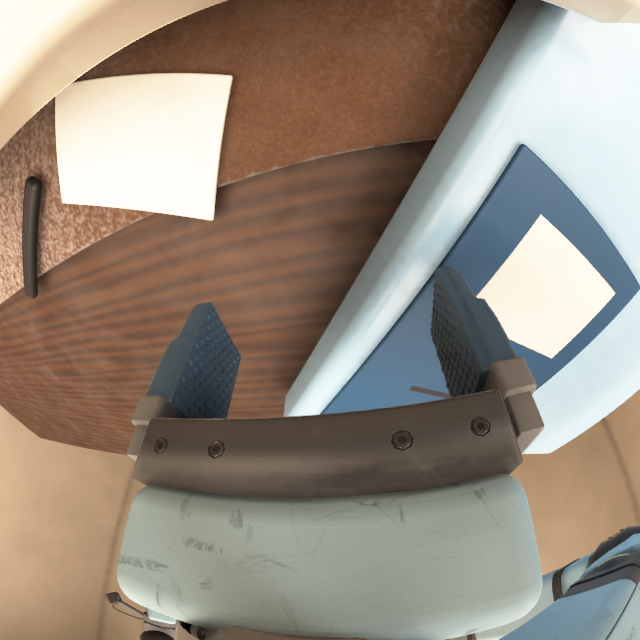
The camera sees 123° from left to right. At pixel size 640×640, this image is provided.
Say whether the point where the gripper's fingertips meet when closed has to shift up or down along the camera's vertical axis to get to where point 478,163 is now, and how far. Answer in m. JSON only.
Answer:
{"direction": "up", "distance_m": 0.067}

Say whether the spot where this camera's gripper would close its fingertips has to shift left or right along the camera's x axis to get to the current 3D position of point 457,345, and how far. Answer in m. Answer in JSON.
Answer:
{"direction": "right", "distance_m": 0.044}

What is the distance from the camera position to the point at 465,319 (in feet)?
0.291

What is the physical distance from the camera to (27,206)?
0.140 metres

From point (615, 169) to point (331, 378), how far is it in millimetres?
231

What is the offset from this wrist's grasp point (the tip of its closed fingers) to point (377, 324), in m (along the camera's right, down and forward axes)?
(0.031, 0.004, 0.042)

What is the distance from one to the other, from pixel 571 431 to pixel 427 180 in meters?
0.464

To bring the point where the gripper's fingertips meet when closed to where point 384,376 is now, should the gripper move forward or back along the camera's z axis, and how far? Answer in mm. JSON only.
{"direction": "forward", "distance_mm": 71}

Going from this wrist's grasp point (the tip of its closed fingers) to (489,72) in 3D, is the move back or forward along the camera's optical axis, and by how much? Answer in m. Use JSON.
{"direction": "back", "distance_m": 0.042}

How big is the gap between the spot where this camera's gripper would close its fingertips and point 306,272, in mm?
88

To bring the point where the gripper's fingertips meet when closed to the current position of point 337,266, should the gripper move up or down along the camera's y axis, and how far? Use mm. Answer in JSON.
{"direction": "up", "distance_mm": 37}

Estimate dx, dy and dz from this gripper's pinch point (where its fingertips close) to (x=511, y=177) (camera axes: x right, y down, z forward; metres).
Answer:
(0.083, -0.062, -0.028)

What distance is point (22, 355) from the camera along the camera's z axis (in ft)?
1.011

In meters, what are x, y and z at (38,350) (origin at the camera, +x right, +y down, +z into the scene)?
(-0.406, 0.044, 0.294)

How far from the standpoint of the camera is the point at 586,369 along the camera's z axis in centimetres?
21.2

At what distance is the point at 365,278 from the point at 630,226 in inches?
7.40

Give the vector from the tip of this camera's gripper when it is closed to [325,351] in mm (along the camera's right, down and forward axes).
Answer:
(1, 23, 82)

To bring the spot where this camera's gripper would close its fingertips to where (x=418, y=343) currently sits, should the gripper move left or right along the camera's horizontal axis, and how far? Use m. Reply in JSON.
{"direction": "right", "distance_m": 0.058}

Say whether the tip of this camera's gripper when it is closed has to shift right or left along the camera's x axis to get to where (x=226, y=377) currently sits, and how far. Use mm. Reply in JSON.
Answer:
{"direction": "left", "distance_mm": 45}

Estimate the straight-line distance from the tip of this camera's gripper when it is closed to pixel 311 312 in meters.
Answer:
0.106
